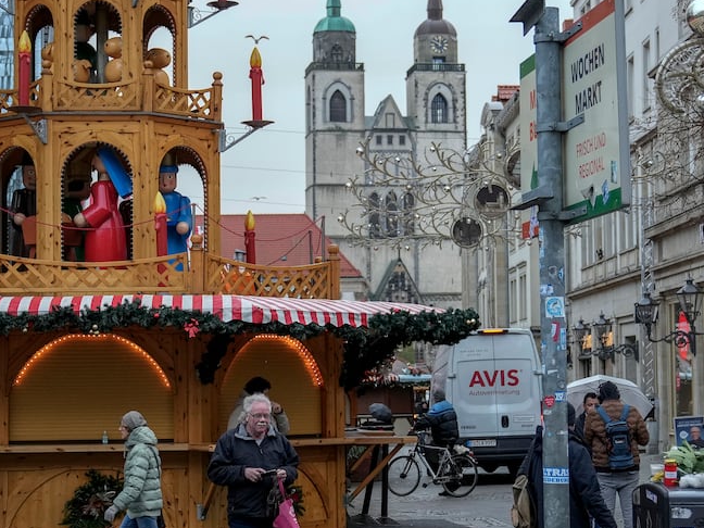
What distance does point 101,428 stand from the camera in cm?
1691

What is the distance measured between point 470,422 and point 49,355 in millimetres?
14891

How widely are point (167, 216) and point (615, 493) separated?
5730mm

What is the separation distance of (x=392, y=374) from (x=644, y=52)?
12996mm

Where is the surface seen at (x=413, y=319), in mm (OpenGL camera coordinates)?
(660, -603, -17394)

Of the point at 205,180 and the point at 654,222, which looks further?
the point at 654,222

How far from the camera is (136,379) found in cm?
1695

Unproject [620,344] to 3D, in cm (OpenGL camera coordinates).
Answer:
(852, -257, -5128)

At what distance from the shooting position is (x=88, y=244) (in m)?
17.9

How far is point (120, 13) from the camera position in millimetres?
18648

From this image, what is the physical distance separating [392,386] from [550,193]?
33.6 meters

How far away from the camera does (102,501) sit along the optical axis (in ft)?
54.9

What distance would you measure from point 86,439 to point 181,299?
2153 millimetres

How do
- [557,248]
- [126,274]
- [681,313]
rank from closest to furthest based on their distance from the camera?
[557,248], [126,274], [681,313]

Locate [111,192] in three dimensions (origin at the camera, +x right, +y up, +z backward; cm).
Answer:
(-265, 78, -1778)

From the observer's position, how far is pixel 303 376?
18038 millimetres

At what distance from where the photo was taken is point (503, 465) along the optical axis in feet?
101

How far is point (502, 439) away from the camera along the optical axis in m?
30.5

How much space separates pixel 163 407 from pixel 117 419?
49cm

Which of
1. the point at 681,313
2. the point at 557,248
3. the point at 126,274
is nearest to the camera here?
the point at 557,248

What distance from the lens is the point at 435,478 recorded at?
1095 inches

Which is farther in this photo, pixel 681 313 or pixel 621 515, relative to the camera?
pixel 681 313

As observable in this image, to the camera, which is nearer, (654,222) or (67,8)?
(67,8)
